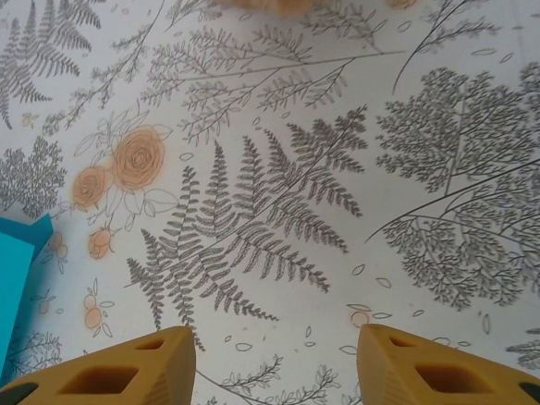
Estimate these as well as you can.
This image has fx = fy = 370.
<question>What is the projected distance from the fingertips to the blue paper at (6, 256) along the approach direction?
(1) 20.0 centimetres
(2) 10.9 centimetres</question>
<answer>2</answer>
<question>How much lateral travel brings the tool tip in line with the blue paper at (6, 256)?
(1) left 15.8 centimetres
(2) right 15.8 centimetres</question>
<answer>1</answer>
